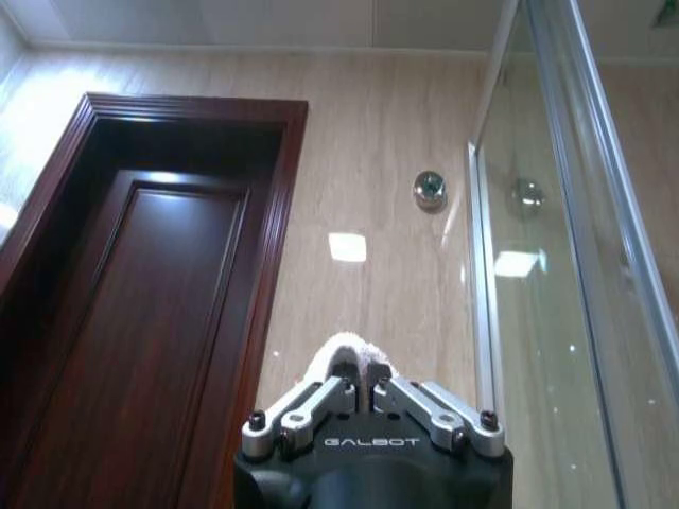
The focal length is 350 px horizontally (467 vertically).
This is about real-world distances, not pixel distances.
distance between the spot at pixel 35,222 and the spot at pixel 629,313 = 55.4 in
sensor-to-spot at pixel 84,326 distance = 40.3 in
the spot at pixel 203,205 vs the spot at pixel 609,298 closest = the spot at pixel 609,298
depth reading for the spot at pixel 209,36 = 51.7 in
the spot at pixel 35,222 distance from lens = 40.8 in
the spot at pixel 629,313 camera range = 14.5 in
